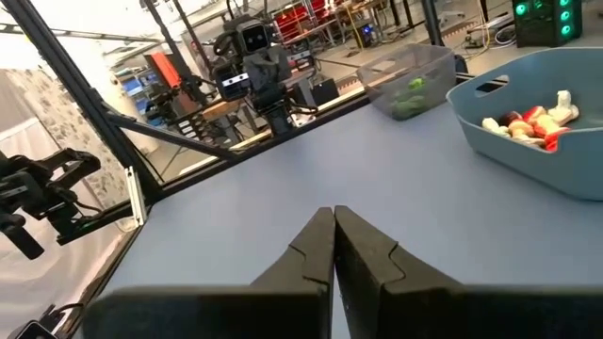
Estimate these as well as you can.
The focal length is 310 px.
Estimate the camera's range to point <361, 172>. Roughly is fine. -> I'd say 474 millimetres.
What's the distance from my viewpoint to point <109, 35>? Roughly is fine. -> Estimated at 3948 millimetres.
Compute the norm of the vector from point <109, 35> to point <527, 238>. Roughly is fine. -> About 4907 millimetres apart.
